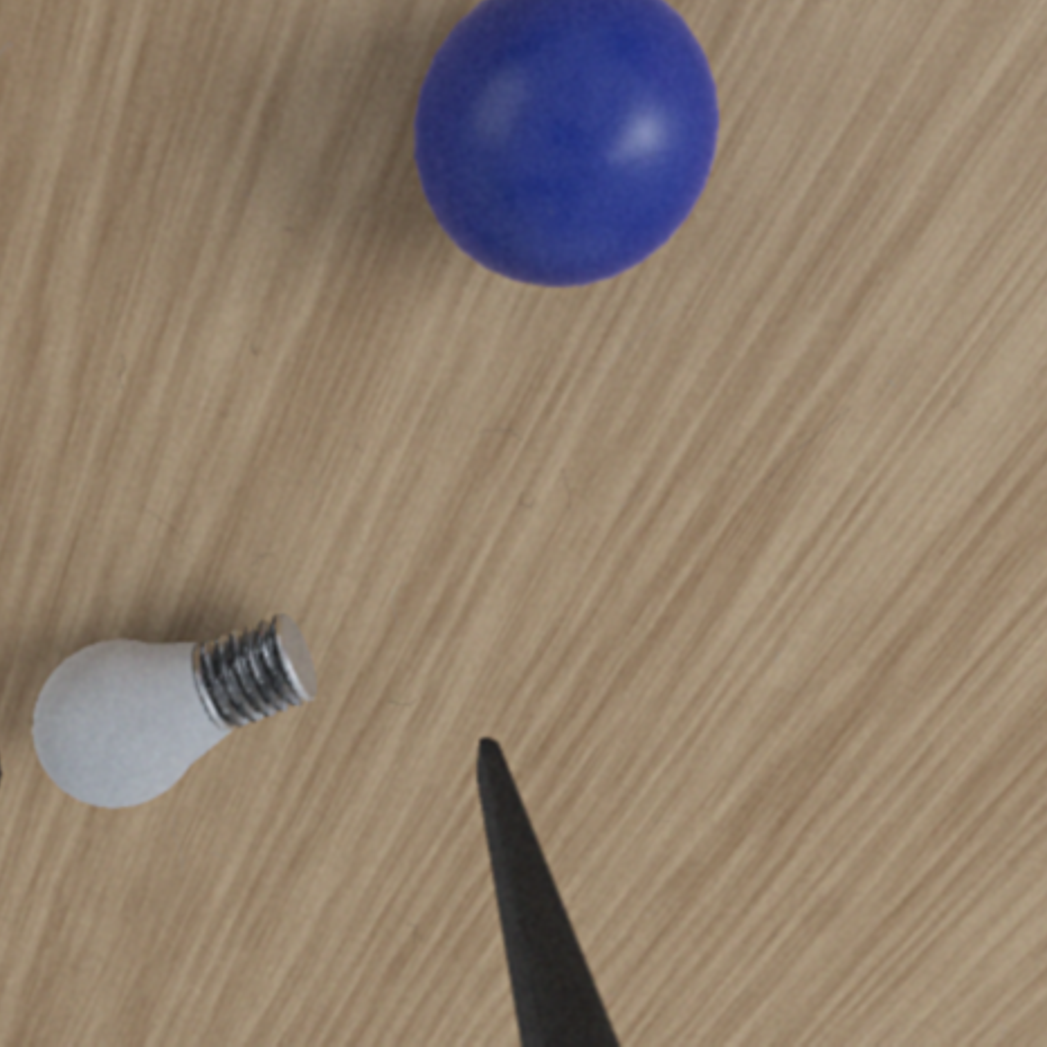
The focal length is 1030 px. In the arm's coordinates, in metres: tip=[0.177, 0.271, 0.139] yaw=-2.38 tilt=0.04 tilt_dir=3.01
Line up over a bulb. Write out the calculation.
Bulb: pixel (162, 706)
Spot straight below the gripper: (256, 567)
Error right in the picture ≈ -0.015 m
Error up in the picture ≈ -0.013 m
Picture right, in the arm's axes = (cos(yaw), sin(yaw)) = (cos(-2.38), sin(-2.38)) = (-0.724, -0.690)
Picture up, in the arm's axes = (-sin(yaw), cos(yaw)) = (0.690, -0.724)
Move = error right × picture right + error up × picture up = -0.015 × (-0.724, -0.690) + (-0.013) × (0.690, -0.724) = (0.002, 0.020) m
New position = tip + move = (0.177, 0.271) + (0.002, 0.020) = (0.179, 0.291) m
Length of the move = √(0.002² + 0.020²) = 0.02010 m
Lined up already (within 0.02 m)? 0.02010 ≥ 0.02, so no
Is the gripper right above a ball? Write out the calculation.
Ball: pixel (567, 129)
Spot straight below the gripper: (256, 567)
Error right in the picture ≈ 0.040 m
Error up in the picture ≈ 0.084 m
Picture right, in the arm's axes = (cos(yaw), sin(yaw)) = (cos(-2.38), sin(-2.38)) = (-0.724, -0.690)
Picture up, in the arm's axes = (-sin(yaw), cos(yaw)) = (0.690, -0.724)
Move = error right × picture right + error up × picture up = 0.040 × (-0.724, -0.690) + 0.084 × (0.690, -0.724) = (0.029, -0.088) m
New position = tip + move = (0.177, 0.271) + (0.029, -0.088) = (0.206, 0.183) m
Length of the move = √(0.029² + (-0.088)²) = 0.093 m
Lined up (within 0.02 m)? 0.093 ≥ 0.02, so no
